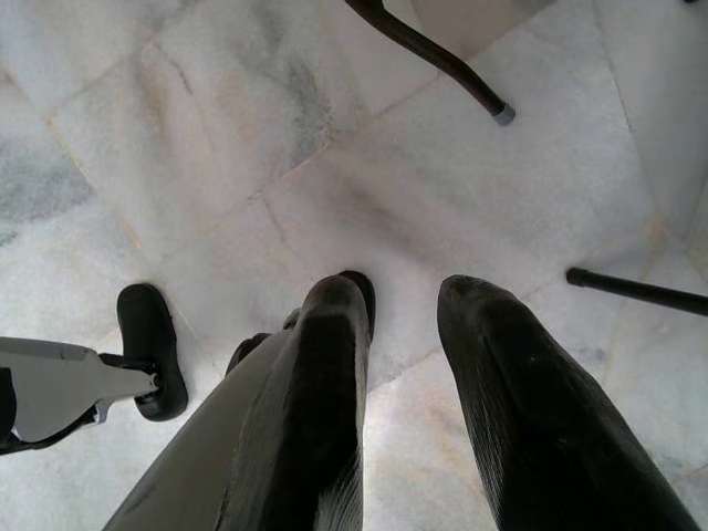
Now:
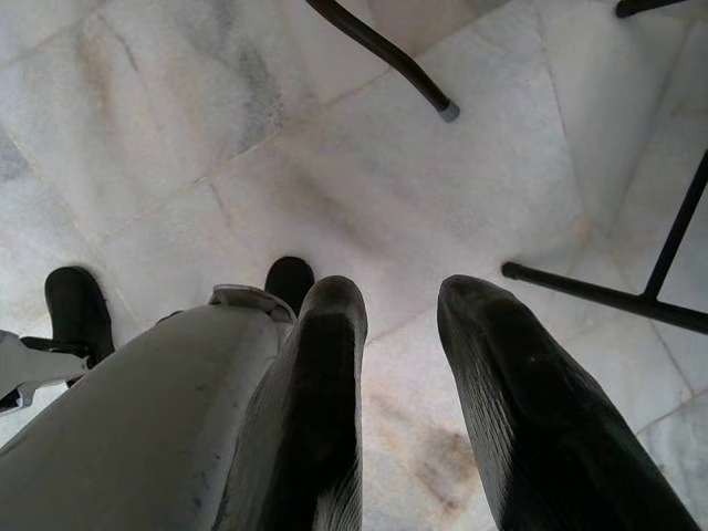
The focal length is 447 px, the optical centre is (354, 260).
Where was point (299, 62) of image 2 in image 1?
[347, 74]
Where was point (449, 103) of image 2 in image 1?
[504, 106]
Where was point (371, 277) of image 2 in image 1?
[427, 287]
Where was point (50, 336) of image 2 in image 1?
[121, 353]
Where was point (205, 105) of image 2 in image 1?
[256, 123]
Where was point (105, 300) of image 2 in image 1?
[171, 317]
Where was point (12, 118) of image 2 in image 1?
[78, 147]
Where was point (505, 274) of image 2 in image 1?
[570, 281]
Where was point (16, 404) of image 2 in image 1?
[93, 419]
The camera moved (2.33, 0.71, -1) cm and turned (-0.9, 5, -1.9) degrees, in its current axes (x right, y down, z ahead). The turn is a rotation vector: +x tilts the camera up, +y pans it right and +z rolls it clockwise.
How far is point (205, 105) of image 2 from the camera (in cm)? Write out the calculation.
In image 1: (256, 123)
Lens distortion: small
Without the rotation = (256, 123) rotated by (0.9, -5, 1.9) degrees = (219, 108)
Parallax in x = 219 − 205 = 14 px
Pixels from centre = 219 − 354 = -135 px
Depth = (focal length × move right − pixels from centre × move ahead) / parallax = (447 × 2.33 − (-135) × (-1)) / 14 = (1041.51 − 135) / 14 = 906.51 / 14 = 64.8 cm
